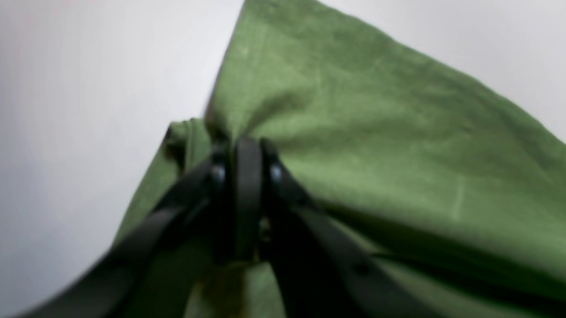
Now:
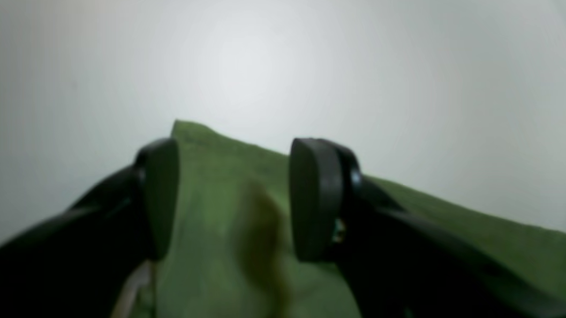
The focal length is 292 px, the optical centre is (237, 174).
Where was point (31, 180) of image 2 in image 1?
[57, 16]
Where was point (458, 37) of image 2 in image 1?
out of view
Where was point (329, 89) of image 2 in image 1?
out of view
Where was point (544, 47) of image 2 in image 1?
out of view
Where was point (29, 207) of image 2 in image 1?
[50, 42]
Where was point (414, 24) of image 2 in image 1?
out of view
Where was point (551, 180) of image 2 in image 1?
out of view
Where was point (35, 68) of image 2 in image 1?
out of view
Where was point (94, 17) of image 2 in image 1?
out of view
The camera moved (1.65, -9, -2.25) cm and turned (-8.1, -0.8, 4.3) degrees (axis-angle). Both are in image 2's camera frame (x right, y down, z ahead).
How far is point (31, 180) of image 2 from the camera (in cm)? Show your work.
Same point in image 1: (57, 16)
Lens distortion: small
Without the rotation = (57, 16) rotated by (8.1, 0.8, -4.3) degrees = (33, -25)
Disparity in y = -25 - 180 = -205 px
Pixels from centre = -25 - 174 = -199 px
Depth = (focal length × move down - pixels from centre × move ahead) / disparity = (292 × (-9) - (-199) × (-2.25)) / (-205) = (-2628 - 447.75) / (-205) = -3075.75 / (-205) = 15.0 cm
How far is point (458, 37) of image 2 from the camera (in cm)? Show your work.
Same point in image 1: out of view, so can't triangulate
Depth ≈ 17.2 cm
